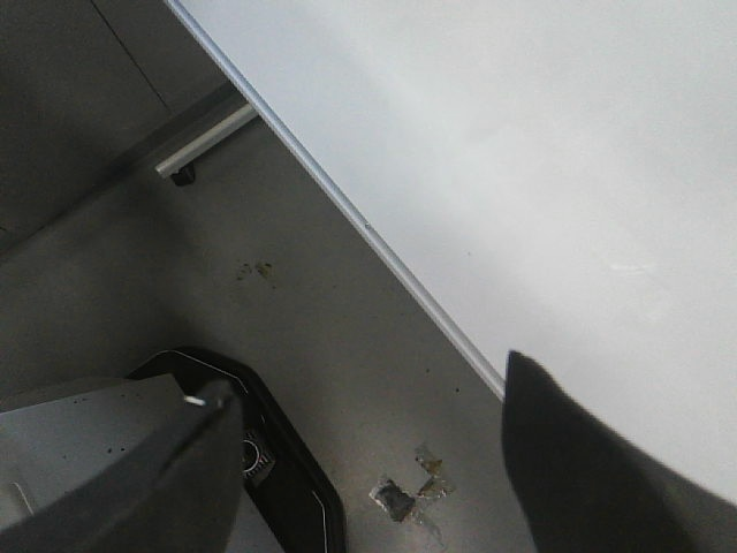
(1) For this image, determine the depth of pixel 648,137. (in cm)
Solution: 29.9
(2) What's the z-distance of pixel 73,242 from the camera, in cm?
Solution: 124.7
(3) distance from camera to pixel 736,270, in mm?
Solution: 291
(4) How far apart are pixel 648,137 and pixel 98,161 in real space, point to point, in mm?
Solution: 1128
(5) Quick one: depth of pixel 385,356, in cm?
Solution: 111.1
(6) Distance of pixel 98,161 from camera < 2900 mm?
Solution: Yes.
